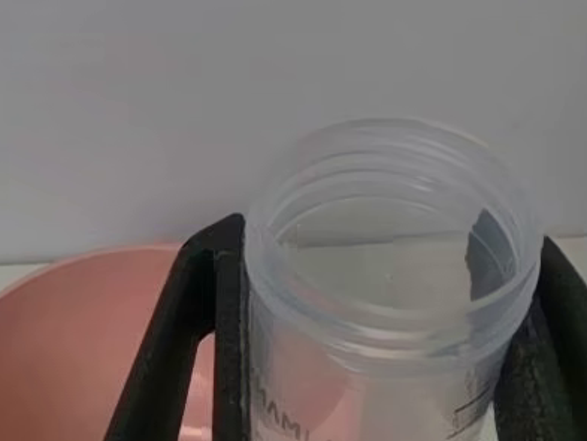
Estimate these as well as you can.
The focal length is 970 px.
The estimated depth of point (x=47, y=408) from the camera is 37.6 centimeters.
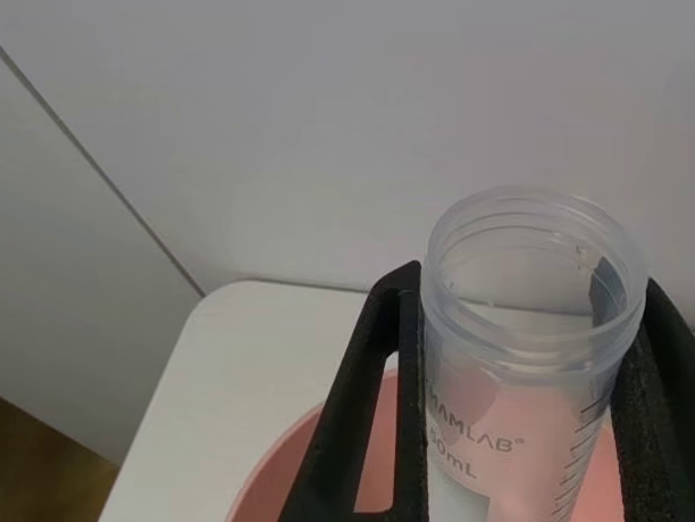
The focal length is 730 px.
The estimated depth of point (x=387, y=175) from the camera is 29.0 centimeters.
